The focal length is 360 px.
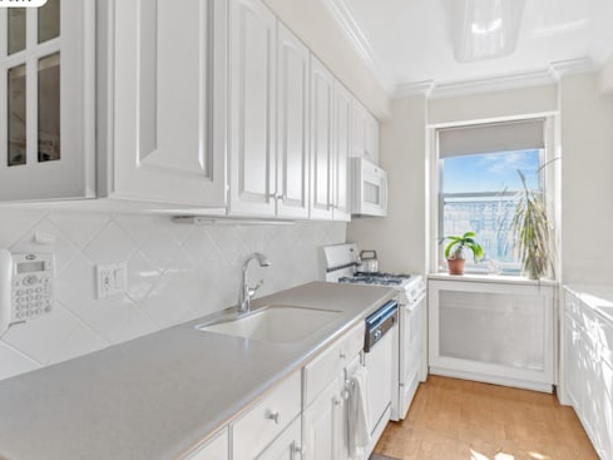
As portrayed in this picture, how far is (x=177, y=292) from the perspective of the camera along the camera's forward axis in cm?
150

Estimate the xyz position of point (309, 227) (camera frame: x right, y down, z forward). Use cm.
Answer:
(2, -2, 258)

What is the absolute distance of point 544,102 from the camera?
291 cm

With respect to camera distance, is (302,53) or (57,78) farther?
(302,53)

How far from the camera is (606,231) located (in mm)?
2686

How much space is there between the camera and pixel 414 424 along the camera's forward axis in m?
2.46

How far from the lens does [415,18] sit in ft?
7.01

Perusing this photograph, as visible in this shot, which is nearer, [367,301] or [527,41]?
[367,301]

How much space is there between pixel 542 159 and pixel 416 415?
239 cm

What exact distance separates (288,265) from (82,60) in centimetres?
178

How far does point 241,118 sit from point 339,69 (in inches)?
43.2

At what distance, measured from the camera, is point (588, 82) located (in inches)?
106

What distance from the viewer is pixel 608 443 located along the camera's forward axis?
6.02ft

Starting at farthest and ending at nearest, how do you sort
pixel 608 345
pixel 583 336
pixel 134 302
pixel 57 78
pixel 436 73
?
pixel 436 73
pixel 583 336
pixel 608 345
pixel 134 302
pixel 57 78

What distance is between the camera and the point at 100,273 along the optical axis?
119cm

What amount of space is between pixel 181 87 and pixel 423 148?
270 cm

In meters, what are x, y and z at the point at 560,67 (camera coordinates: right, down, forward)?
(1.94, -1.24, 2.71)

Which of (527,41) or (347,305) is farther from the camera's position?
(527,41)

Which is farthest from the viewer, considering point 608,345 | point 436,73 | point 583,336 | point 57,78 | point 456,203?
point 456,203

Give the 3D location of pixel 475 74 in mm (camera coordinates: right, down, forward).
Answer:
(1389, -1275, 2934)

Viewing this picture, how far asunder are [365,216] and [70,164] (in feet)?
9.05

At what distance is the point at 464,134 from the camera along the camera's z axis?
3.37 metres

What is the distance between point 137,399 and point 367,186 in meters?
2.21
